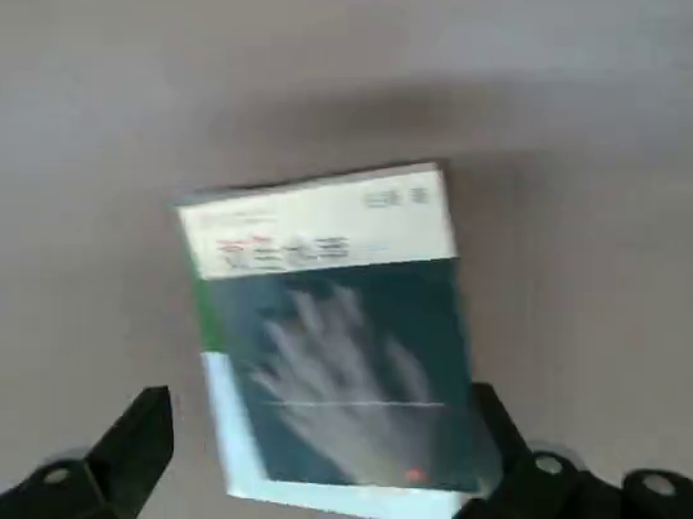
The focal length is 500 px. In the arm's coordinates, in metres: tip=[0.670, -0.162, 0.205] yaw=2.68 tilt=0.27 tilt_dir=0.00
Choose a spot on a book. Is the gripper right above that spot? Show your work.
Book: pixel (327, 275)
Going straight down, the gripper lands at: (394, 252)
Error right in the image ≈ -0.041 m
Error up in the image ≈ -0.018 m
Image right, in the arm's axes = (cos(yaw), sin(yaw)) = (cos(2.68), sin(2.68)) = (-0.895, 0.445)
Image up, in the arm's axes = (-sin(yaw), cos(yaw)) = (-0.445, -0.895)
Move = error right × image right + error up × image up = -0.041 × (-0.895, 0.445) + (-0.018) × (-0.445, -0.895) = (0.045, -0.002) m
New position = tip + move = (0.670, -0.162) + (0.045, -0.002) = (0.715, -0.164) m
Length of the move = √(0.045² + (-0.002)²) = 0.045 m
Lined up (within 0.02 m)? 0.045 ≥ 0.02, so no
